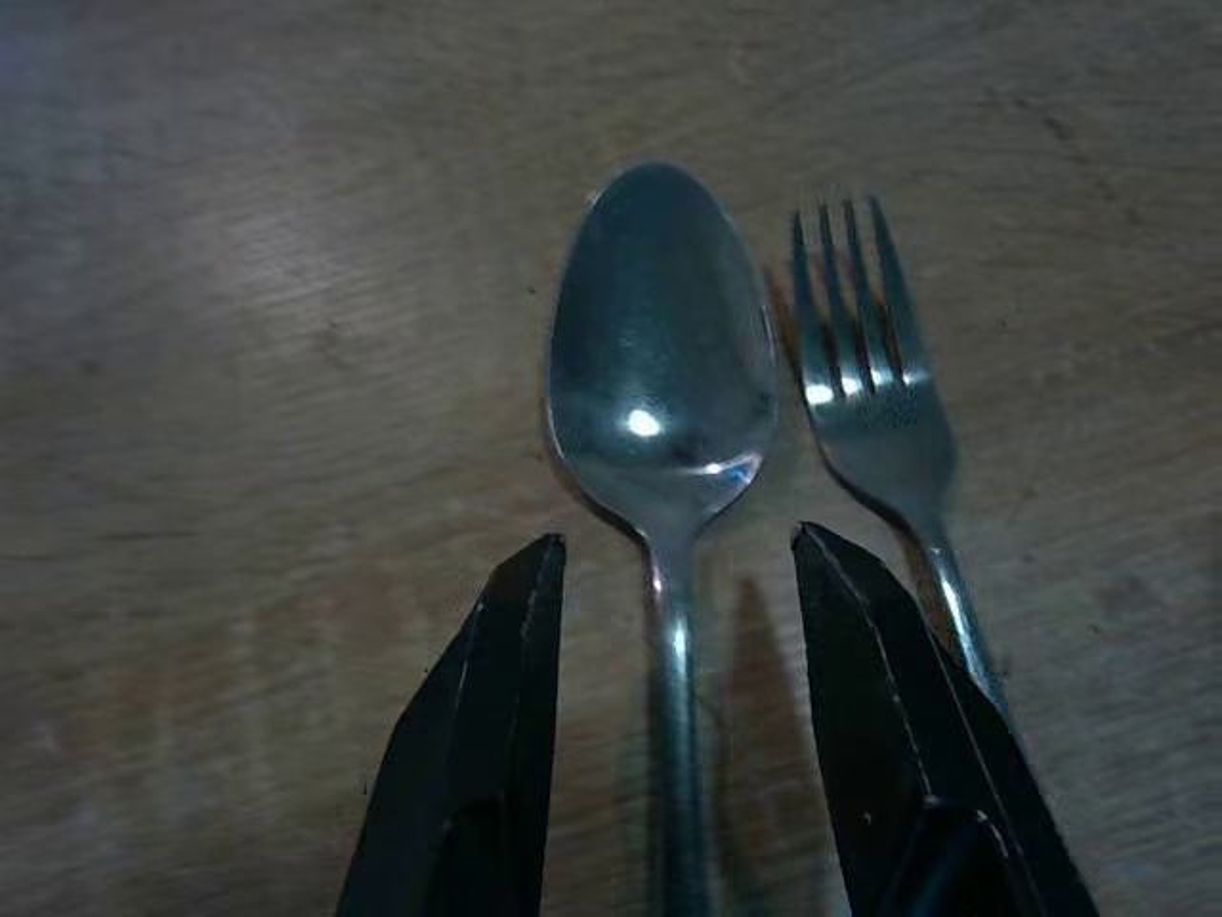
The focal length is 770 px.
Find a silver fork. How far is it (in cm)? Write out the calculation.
Location: (875, 411)
Opposite edges: (843, 483), (953, 450)
Size in the image = √((953 - 843)² + (483 - 450)²) = 115 px
Real size ≈ 1.9 cm
Distance = focal length × real size / size in the image = 770 × 1.9 / 115 = 12.7 cm
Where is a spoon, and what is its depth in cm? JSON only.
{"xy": [663, 354], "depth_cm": 12.5}
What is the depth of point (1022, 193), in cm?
14.9
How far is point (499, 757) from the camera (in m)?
0.07
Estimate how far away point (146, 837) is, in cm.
11.2
